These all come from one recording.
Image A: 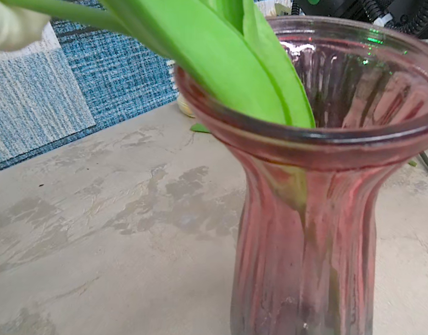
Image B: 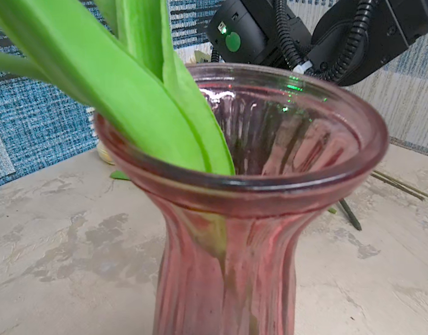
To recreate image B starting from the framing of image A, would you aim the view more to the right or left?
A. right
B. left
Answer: A
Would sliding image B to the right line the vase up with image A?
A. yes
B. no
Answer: A
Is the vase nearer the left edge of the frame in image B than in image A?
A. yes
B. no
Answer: A
